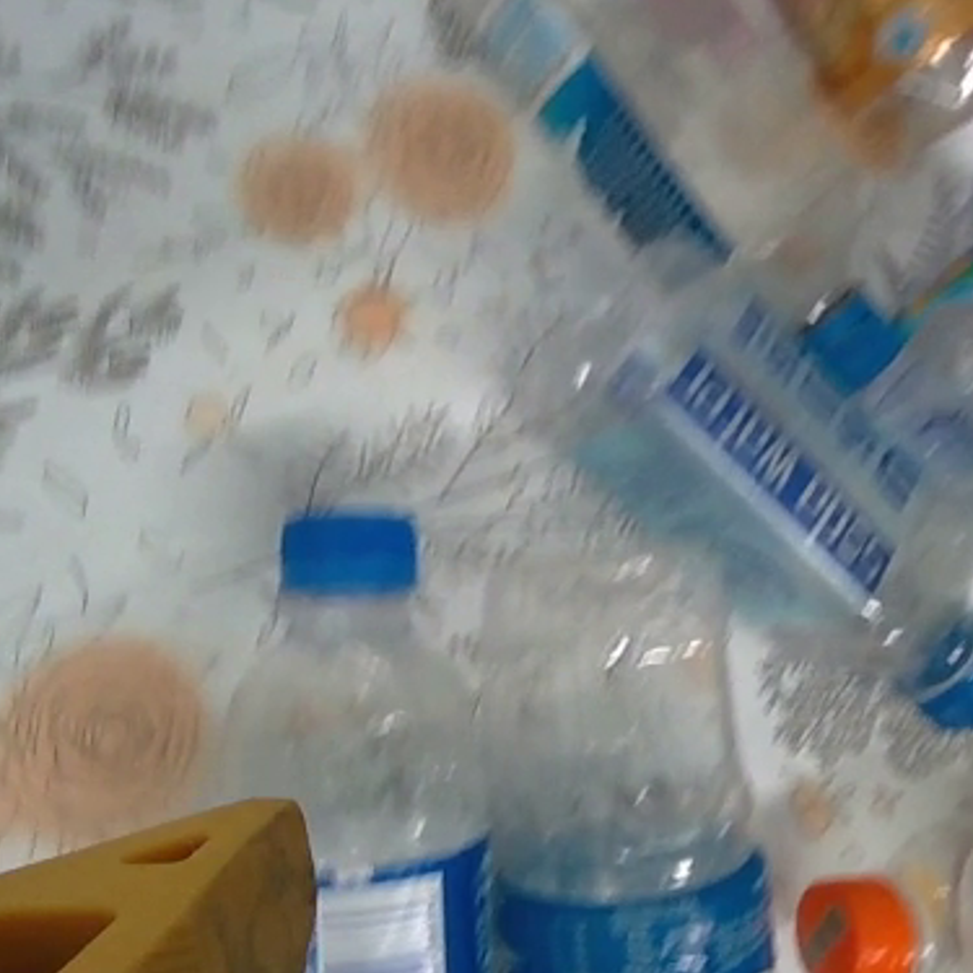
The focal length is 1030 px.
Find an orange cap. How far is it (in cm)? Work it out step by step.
Position in the image: (860, 932)
Opposite edges: (795, 945), (924, 933)
Apparent span = sqrt((924 - 795)^2 + (945 - 933)^2) = 130 px
Real span: about 3.4 cm
Distance from the camera = focal length * real span / apparent span = 1030 * 3.4 / 130 = 26.9 cm
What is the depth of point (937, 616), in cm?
27.6
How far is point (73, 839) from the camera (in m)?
0.225
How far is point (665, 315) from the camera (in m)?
0.252
